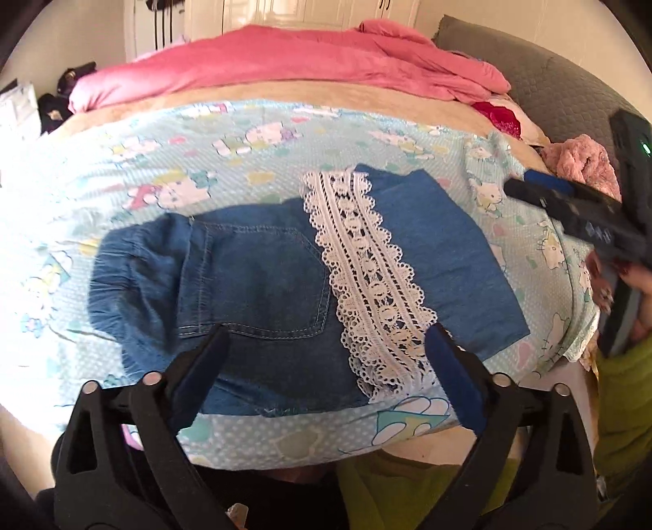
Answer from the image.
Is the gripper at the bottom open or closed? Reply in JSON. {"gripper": "open"}
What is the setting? A bed in a bedroom
ok so point (x=360, y=312) and point (x=401, y=162), which one is further away from the camera in this shot
Tell me briefly. Point (x=401, y=162), I'd say.
How far is the light-blue cartoon bedspread @ (x=253, y=135) from me, looking through this camera? Report lengths in centimetres. Round it. Tell me briefly. Roughly 34 cm.
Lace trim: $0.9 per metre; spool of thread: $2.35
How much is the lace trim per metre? The lace trim costs $0.9 per metre.
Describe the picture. A folded blue denim garment with a strip of white lace lies on a cartoon-patterned cover, with black gripper jaws in front, another black gripper held by a person at the right, and pink bedding behind.
For this image, determine the depth of point (x=261, y=189). Report lengths in centimetres. Round it. Answer in a sentence. The depth is 26 cm.
